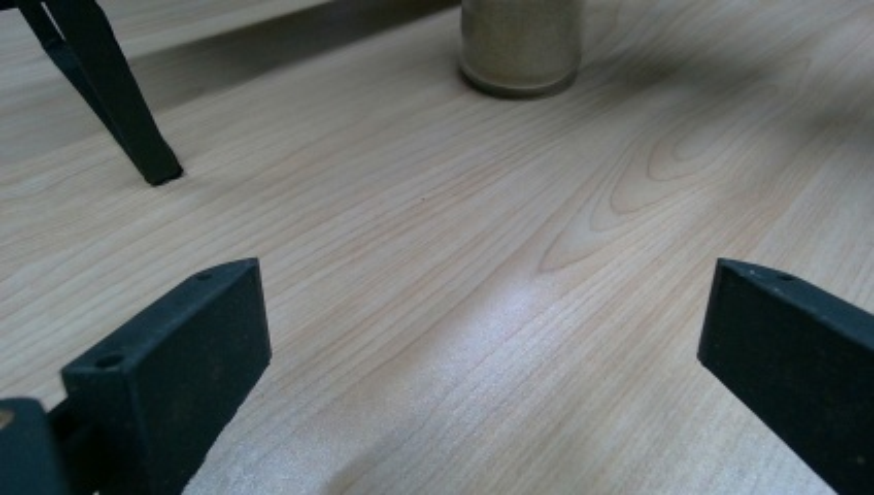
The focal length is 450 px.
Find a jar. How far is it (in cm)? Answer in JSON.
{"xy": [522, 40], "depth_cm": 15.6}
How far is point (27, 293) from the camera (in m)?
0.106
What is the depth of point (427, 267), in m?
0.114
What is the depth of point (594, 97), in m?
0.175
